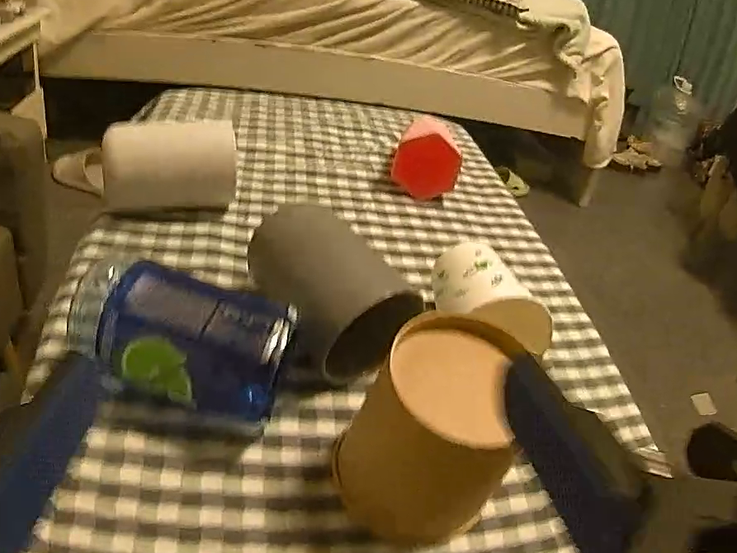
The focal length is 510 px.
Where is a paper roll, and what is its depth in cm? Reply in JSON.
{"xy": [170, 164], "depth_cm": 36.7}
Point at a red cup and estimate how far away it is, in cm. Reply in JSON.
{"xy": [424, 158], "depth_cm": 45.3}
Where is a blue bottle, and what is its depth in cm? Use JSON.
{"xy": [195, 329], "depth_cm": 22.4}
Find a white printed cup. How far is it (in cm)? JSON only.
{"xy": [487, 289], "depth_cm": 27.5}
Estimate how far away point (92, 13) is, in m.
1.24
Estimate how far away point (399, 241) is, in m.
0.41
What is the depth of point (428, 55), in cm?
134.5
